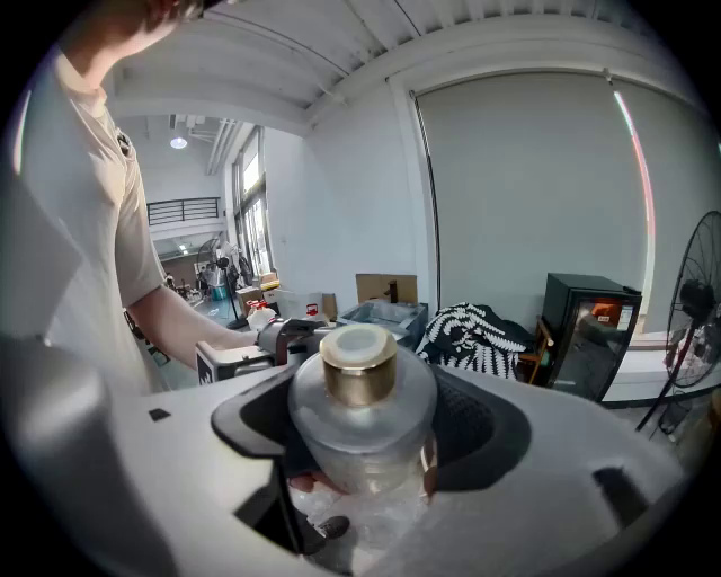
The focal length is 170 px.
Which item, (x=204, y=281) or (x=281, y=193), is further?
(x=204, y=281)

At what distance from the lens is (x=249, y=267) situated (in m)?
4.57

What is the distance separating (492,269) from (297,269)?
2.30 metres

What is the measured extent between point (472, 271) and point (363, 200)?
1.11 metres

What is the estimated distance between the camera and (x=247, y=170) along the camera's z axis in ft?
12.18

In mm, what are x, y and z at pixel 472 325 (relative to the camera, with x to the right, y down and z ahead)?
(577, 208, 788)

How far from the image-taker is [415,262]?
1.28m

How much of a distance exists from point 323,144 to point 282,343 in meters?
2.18

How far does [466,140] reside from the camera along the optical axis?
3.145 feet

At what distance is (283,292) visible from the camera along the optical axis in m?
2.51

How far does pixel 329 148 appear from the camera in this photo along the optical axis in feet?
5.03

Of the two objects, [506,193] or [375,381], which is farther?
[506,193]

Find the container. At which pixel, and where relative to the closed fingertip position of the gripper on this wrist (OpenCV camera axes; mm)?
(361,389), offset (7, -11, -44)

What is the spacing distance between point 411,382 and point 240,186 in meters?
6.29

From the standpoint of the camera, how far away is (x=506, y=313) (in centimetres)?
109.2

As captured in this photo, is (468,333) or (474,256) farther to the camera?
(474,256)

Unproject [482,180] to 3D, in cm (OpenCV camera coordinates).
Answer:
(89.8, -77.6, 99.5)

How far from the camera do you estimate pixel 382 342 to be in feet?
0.23
